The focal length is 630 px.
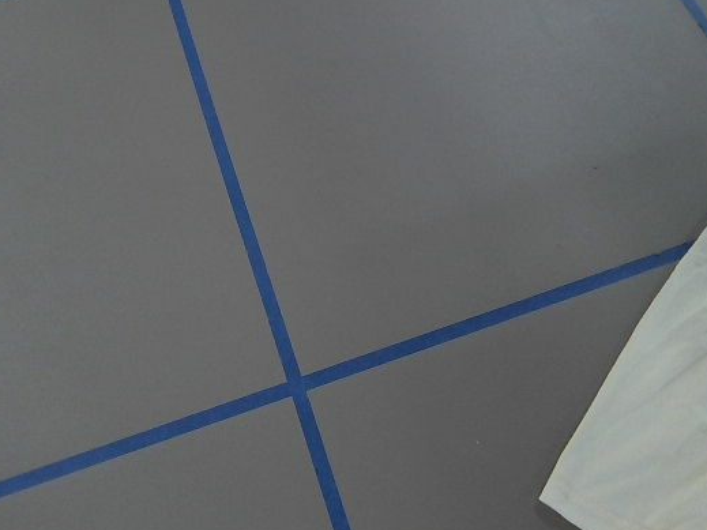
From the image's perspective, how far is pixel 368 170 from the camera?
1.555ft

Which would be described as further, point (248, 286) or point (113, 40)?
point (113, 40)

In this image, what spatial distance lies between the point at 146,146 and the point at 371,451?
0.281 metres

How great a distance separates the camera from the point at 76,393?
0.418 m

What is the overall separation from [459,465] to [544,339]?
101mm

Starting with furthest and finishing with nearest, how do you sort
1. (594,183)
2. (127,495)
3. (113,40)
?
(113,40)
(594,183)
(127,495)

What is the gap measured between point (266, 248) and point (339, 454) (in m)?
0.151

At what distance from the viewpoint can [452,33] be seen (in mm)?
516

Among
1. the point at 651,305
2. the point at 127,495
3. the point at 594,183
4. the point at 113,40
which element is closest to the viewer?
the point at 127,495

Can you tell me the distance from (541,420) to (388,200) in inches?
7.19

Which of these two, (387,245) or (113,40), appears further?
(113,40)

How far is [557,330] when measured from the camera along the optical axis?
43.2cm

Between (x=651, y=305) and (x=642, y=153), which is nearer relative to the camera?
(x=651, y=305)

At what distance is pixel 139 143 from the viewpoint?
1.585 feet

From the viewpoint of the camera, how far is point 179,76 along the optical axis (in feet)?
1.654

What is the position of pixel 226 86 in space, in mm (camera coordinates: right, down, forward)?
(-101, -142, 500)

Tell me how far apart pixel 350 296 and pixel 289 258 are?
52 mm

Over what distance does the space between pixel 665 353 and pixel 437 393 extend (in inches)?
5.98

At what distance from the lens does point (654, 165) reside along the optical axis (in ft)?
1.555

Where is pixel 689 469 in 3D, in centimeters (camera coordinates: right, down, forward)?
(20.7, 12.6, 39.7)

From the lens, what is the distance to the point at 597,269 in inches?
17.58

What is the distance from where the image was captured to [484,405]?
0.415 meters

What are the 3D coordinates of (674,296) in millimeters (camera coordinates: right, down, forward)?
(217, 21, 435)
